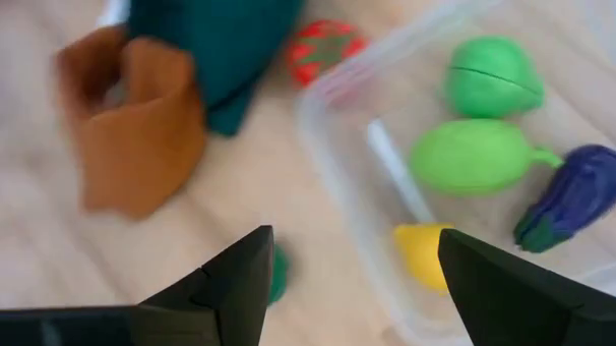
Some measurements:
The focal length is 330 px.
Q1. To push the purple eggplant at 569,193 off the farther of the photo's left and right edges, which side of it do I poke, left or right?
A1. Right.

Q2. Assuming the lens faces north, is the red tomato at 324,50 east or west of the purple eggplant at 569,193?
A2. West.

Q3. With pixel rows counted downward from the top edge, which has the smaller row number, the purple eggplant at 569,193 or the red tomato at 324,50?
A3. The red tomato.

